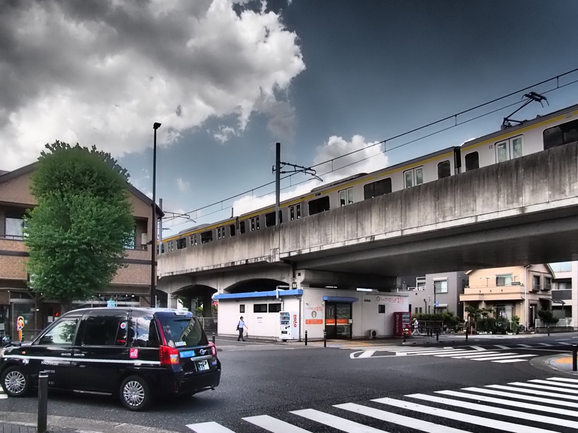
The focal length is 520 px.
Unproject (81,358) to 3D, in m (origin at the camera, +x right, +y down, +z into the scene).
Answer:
(-3.65, 2.50, 9.09)

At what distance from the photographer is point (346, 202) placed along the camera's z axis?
1104 inches

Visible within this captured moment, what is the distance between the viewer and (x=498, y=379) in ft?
45.1

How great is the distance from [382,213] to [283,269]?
411 inches

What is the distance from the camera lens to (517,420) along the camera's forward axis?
8.31 meters

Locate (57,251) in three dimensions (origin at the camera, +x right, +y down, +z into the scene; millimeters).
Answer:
(-10136, 1548, 22588)

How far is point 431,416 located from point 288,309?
22.7 m

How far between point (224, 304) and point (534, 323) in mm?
37691

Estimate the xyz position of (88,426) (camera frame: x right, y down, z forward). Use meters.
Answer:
(-2.90, 3.05, 7.49)

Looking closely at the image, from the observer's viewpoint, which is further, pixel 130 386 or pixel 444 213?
pixel 444 213

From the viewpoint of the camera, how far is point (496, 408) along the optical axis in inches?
369

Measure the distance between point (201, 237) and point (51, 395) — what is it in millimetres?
32284

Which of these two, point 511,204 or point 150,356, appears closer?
point 150,356

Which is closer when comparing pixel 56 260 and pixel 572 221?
pixel 572 221

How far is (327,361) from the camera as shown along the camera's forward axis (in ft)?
59.5

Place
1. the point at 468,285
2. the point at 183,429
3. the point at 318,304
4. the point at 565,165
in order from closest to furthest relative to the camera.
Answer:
the point at 183,429 → the point at 565,165 → the point at 318,304 → the point at 468,285

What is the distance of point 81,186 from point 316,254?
12.6 meters

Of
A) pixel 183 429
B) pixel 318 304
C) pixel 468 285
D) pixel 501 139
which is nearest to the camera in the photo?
pixel 183 429

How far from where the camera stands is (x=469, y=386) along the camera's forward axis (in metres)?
12.3

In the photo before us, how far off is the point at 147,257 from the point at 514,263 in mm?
22083

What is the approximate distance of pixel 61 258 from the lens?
882 inches

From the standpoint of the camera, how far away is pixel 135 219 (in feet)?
105

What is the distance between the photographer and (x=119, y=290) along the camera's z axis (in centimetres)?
2981
